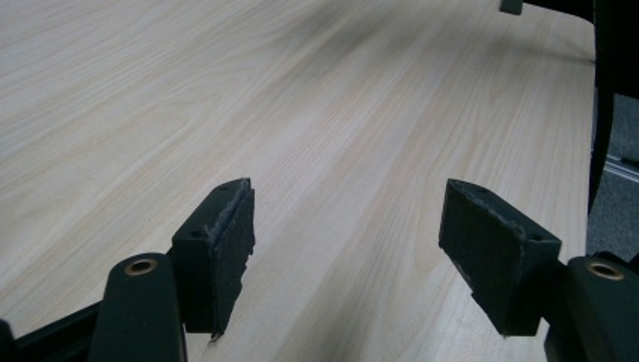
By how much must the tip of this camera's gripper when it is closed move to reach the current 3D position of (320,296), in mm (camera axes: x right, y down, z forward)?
(-9, 43, 29)

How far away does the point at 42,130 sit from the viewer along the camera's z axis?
0.20 meters

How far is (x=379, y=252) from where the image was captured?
157 millimetres

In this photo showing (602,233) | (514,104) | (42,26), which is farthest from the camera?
(602,233)

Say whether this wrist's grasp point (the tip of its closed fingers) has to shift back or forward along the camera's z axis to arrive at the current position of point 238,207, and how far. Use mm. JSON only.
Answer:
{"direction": "back", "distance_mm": 27}

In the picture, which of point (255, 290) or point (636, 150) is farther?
point (636, 150)

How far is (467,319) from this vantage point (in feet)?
0.46

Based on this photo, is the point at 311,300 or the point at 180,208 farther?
the point at 180,208

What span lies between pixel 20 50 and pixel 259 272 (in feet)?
0.86

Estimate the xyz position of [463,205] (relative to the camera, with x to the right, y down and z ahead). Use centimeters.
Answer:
(3.9, 0.7, 8.8)

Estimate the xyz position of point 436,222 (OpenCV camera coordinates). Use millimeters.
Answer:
(61, 21, 170)

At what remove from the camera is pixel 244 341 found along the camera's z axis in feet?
0.43

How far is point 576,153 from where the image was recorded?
20.8cm

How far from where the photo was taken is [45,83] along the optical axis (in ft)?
0.73

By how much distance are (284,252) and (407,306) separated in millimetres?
60

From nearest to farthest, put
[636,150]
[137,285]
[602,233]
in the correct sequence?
[137,285]
[602,233]
[636,150]

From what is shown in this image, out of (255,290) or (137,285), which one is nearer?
(137,285)

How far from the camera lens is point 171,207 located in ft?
0.55

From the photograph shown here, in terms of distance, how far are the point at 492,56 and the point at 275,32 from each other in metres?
0.19

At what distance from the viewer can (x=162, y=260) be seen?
6.8cm

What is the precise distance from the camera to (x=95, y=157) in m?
0.18

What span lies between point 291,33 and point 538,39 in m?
0.23

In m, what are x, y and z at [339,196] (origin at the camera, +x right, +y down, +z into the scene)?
(0.011, 0.008, 0.177)

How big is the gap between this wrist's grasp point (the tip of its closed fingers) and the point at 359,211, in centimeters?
6.0

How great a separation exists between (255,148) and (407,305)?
4.68 inches

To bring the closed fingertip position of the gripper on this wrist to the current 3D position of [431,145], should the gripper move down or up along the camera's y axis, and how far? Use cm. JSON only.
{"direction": "up", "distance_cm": 3.0}

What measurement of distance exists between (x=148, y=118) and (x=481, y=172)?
8.20 inches
